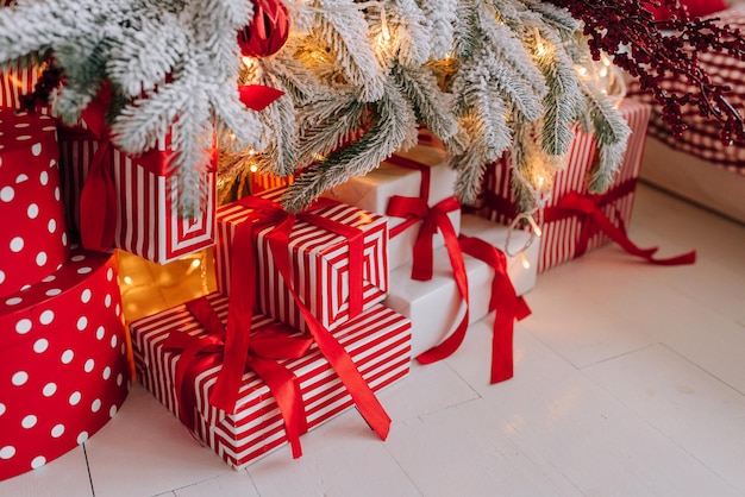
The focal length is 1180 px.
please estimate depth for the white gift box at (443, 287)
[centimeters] ~149.6 cm.
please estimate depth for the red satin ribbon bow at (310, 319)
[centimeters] ~136.3 cm.
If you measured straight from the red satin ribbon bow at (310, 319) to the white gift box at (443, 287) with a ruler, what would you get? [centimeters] ~21.3 cm.
